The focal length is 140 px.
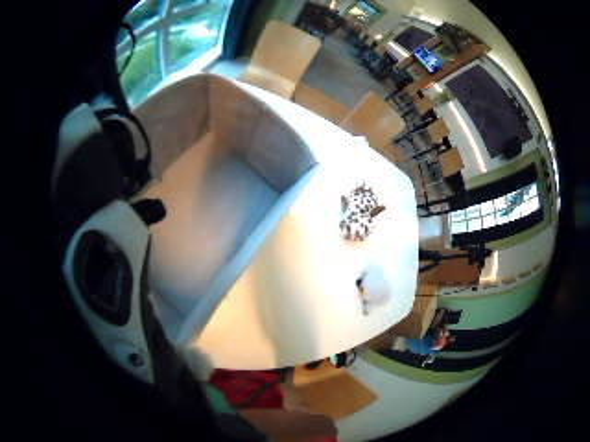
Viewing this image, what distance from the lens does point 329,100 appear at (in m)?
1.482

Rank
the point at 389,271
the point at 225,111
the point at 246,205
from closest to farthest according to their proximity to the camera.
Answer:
1. the point at 225,111
2. the point at 246,205
3. the point at 389,271

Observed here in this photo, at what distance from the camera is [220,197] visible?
0.272 m

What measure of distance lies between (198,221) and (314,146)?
14.40 inches

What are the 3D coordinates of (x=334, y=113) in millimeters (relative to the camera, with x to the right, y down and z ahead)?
(433, -1232, 1455)

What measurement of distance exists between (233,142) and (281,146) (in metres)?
0.148

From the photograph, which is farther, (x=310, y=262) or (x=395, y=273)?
(x=395, y=273)

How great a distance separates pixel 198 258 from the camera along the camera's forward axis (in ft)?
0.759

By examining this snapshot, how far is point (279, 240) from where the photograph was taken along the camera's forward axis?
1.005 ft

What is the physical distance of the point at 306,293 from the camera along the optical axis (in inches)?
12.06

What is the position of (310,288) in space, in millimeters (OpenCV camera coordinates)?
(27, 185, 313)

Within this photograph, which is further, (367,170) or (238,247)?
(367,170)

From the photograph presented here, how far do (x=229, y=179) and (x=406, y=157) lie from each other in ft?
8.465

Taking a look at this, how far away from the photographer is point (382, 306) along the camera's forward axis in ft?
1.299

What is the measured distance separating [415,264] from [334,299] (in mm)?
511

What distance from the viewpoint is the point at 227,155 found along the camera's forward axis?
0.962ft

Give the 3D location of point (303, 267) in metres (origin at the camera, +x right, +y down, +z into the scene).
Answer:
(0.009, 0.131, 0.315)

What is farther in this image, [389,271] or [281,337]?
[389,271]

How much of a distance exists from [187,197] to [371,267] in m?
0.540

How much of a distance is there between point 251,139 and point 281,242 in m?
0.221

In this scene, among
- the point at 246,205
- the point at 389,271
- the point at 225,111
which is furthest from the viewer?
the point at 389,271

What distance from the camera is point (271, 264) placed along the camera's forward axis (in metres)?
0.290

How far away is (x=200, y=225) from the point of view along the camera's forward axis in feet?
0.808
